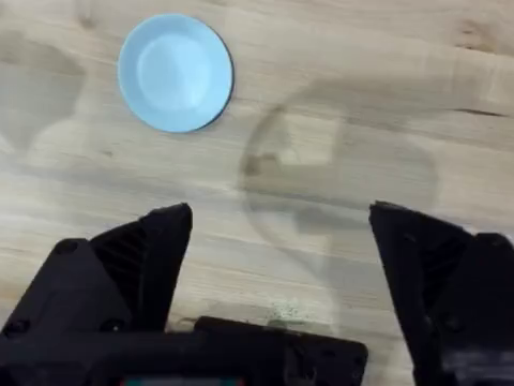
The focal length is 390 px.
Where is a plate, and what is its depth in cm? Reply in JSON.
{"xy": [175, 73], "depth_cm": 39.5}
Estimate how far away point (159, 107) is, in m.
0.401
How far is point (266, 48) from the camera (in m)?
0.392
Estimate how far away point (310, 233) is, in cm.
42.9
